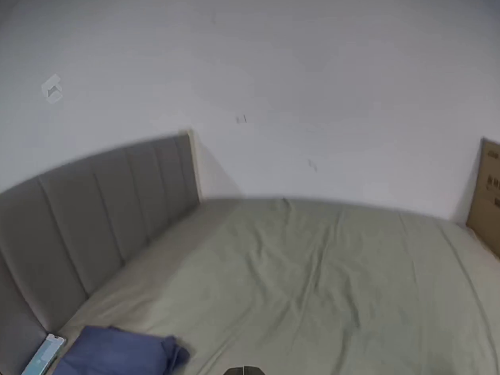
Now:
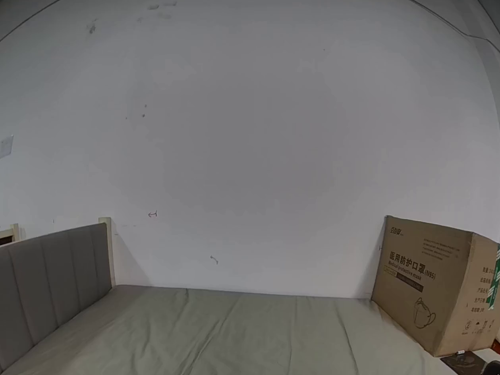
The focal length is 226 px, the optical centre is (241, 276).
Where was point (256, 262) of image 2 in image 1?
[358, 170]
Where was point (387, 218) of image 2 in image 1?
[483, 141]
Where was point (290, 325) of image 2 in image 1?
[402, 235]
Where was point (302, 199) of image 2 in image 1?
[403, 108]
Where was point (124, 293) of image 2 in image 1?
[216, 205]
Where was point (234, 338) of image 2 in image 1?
[353, 243]
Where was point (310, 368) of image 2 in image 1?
[433, 278]
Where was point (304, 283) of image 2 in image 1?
[404, 197]
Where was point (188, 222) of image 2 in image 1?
[282, 127]
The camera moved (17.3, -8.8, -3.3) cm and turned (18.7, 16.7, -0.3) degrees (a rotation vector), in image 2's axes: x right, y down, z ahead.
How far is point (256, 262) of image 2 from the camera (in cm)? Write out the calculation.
In image 1: (358, 170)
Lens distortion: too large to triangulate
Estimated depth ≈ 116.3 cm
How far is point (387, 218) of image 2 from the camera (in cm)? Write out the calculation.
In image 1: (483, 141)
Lens distortion: too large to triangulate
Estimated depth ≈ 107.5 cm
